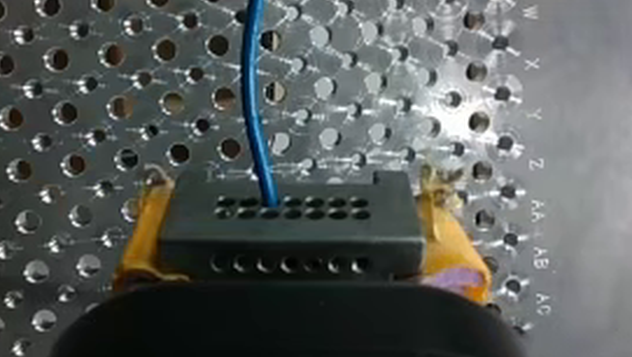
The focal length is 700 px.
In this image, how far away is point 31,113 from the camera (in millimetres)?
259

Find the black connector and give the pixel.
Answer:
[285,220]

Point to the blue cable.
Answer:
(250, 57)

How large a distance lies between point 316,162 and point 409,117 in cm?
4.1

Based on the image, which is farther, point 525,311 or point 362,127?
point 525,311

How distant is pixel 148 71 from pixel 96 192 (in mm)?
51

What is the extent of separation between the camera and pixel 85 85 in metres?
0.26

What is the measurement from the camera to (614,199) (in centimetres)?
29.3

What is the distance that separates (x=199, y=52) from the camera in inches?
10.35

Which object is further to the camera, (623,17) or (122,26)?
(623,17)

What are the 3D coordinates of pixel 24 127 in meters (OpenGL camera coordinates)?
(-0.110, 0.019, -0.260)

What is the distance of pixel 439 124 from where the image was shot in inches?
10.99

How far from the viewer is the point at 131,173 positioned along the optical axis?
0.877 ft

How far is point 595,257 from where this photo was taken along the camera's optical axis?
11.67 inches

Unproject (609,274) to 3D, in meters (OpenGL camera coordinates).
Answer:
(0.122, -0.040, -0.298)

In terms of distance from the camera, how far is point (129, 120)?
0.26m

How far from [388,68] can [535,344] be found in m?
0.13

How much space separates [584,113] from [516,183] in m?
0.04
